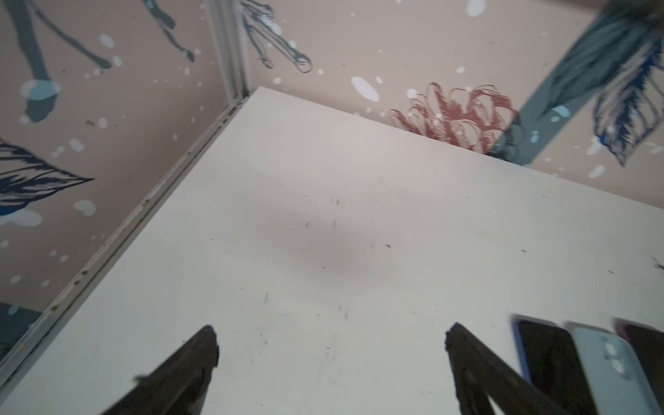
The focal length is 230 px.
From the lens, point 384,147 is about 451 mm away.
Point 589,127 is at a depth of 410 mm.
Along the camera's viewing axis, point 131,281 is 273 mm out.
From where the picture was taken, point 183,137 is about 427 mm away.
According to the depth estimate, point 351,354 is 262 mm from the camera.
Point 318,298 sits 289 mm from the camera.
